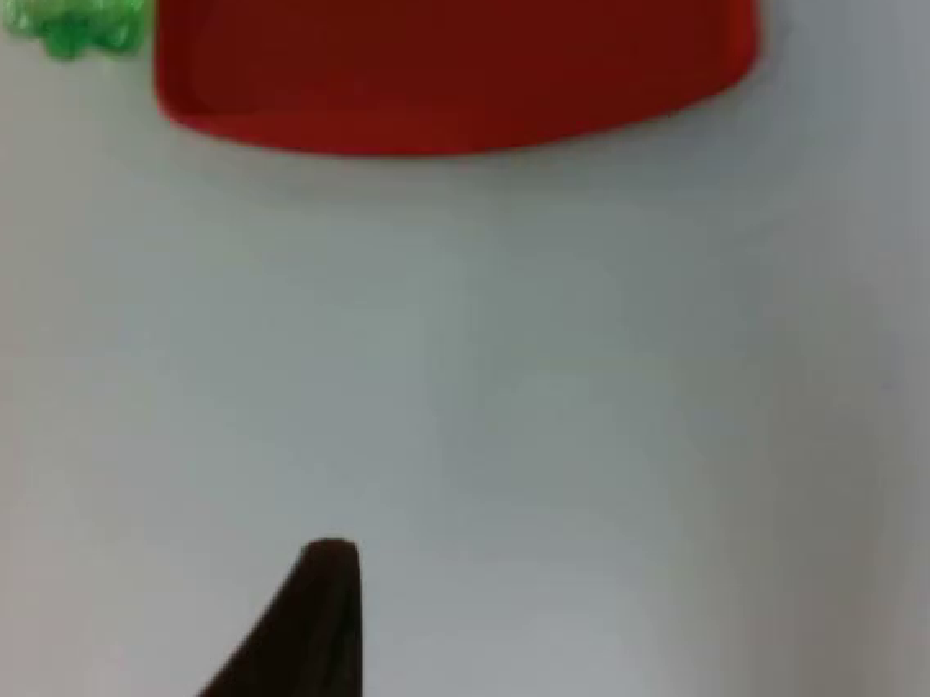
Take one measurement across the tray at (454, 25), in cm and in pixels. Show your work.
Physical size ≈ 25.3 cm
Edges: (156, 33), (758, 33)
Size in the image = 758 - 156 = 602 px
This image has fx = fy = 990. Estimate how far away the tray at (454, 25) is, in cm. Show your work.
Distance from the camera = focal length × physical size / size in the image = 990 × 25.3 / 602 = 41.6 cm
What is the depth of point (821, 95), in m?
0.39
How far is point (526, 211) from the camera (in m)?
0.40
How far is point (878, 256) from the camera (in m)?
0.37
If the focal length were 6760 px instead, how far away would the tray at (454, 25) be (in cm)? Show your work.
Distance from the camera = focal length × physical size / size in the image = 6760 × 25.3 / 602 = 284.1 cm
